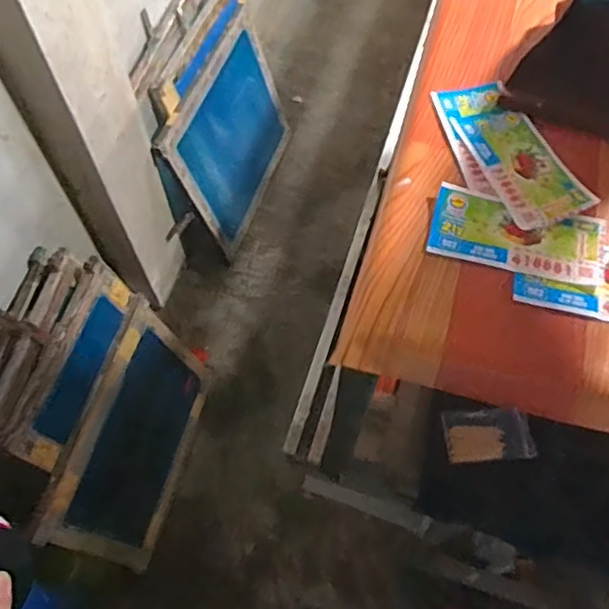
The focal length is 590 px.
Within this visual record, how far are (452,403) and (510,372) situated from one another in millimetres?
407

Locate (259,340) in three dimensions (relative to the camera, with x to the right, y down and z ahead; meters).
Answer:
(-0.135, 0.108, 1.767)

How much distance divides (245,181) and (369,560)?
118.8 cm

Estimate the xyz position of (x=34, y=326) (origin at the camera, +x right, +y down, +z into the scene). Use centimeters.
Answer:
(-53.5, 4.4, 116.5)

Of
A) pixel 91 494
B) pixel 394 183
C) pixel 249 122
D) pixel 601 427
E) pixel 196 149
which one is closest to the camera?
pixel 601 427

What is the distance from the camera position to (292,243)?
196.0 centimetres

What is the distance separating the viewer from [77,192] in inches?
51.16

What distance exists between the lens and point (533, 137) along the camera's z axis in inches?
18.94

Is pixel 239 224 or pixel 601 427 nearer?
pixel 601 427

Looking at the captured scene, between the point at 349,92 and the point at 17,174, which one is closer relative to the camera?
the point at 17,174

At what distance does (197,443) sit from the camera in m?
1.695

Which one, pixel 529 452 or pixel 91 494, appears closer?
pixel 529 452

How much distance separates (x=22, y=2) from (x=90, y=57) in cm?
21.6

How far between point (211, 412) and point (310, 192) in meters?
0.814

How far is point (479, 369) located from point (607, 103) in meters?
0.277

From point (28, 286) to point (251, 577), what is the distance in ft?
2.860

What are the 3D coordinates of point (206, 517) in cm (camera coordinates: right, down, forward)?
(-26.2, 57.1, 157.2)

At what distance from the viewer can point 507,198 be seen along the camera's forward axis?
0.451m

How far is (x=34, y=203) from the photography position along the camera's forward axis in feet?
4.084

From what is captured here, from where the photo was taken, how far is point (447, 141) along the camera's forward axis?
0.481 meters

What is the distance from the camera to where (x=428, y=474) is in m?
0.783

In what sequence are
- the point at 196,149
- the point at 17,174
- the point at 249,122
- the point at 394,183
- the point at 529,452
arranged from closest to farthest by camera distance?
the point at 394,183
the point at 529,452
the point at 17,174
the point at 196,149
the point at 249,122

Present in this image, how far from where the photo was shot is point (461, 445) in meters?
0.779
